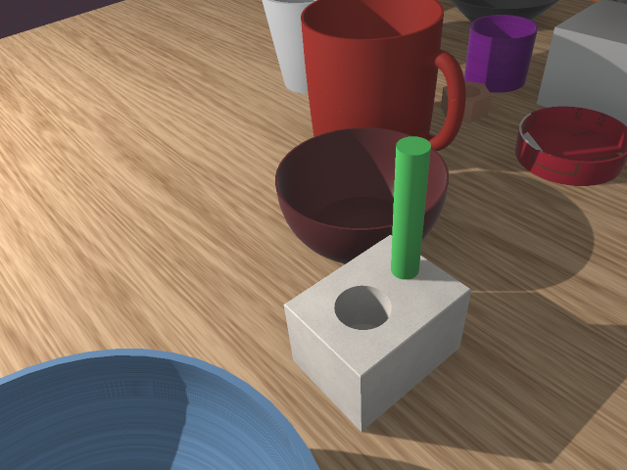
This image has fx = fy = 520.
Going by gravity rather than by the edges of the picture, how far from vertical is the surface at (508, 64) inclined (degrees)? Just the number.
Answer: 1
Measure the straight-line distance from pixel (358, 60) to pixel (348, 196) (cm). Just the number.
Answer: 8.4
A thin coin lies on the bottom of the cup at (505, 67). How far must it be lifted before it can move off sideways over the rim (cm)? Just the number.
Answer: 3.9
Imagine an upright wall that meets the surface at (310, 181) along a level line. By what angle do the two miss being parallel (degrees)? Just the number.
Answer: 25
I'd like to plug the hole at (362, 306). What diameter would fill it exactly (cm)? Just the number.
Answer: 2.4
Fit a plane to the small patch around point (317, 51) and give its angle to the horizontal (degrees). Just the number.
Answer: 90
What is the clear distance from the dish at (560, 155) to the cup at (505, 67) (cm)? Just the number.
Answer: 6.1
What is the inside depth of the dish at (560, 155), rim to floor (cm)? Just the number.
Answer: 1.4
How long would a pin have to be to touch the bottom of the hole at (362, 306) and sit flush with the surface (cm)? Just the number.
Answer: 2.7
